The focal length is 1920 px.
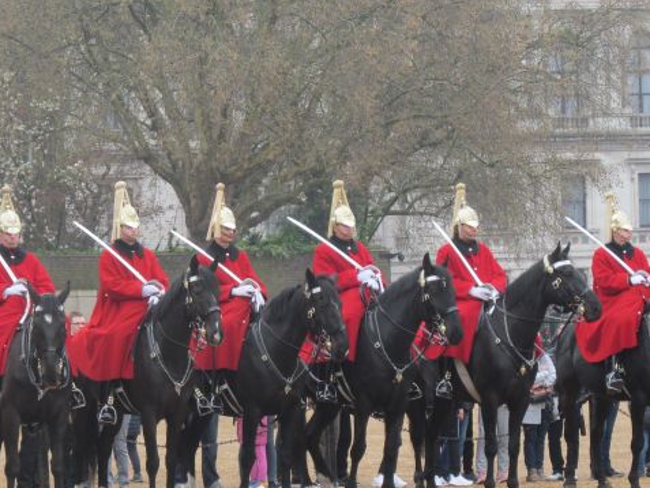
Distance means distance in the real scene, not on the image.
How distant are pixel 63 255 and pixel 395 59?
1277 centimetres

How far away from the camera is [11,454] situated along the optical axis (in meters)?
18.8

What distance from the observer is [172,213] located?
76796mm

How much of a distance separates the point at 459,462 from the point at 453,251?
4070 millimetres

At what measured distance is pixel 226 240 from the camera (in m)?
20.6

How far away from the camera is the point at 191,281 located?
742 inches

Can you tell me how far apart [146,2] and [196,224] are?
213 inches

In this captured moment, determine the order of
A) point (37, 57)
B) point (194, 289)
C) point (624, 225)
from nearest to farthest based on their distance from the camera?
point (194, 289)
point (624, 225)
point (37, 57)

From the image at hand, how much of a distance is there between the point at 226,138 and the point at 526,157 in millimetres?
8137

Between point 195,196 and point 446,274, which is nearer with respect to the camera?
point 446,274

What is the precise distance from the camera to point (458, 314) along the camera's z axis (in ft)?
64.4

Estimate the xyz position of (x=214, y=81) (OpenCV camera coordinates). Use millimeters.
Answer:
(-2516, -3712, 43692)

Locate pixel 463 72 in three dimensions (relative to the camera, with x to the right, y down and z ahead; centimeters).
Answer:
(342, -421, 4735)

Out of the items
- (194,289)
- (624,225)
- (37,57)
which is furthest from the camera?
(37,57)

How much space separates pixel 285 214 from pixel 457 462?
3877cm

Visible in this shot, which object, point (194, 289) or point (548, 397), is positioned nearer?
point (194, 289)

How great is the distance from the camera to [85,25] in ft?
148

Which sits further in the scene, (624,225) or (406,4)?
(406,4)

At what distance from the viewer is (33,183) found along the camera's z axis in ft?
189

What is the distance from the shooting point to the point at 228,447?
33.1m

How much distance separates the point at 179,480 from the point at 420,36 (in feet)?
85.2

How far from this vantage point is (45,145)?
2155 inches

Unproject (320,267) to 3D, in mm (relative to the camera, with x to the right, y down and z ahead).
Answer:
(-45, 264, 21211)
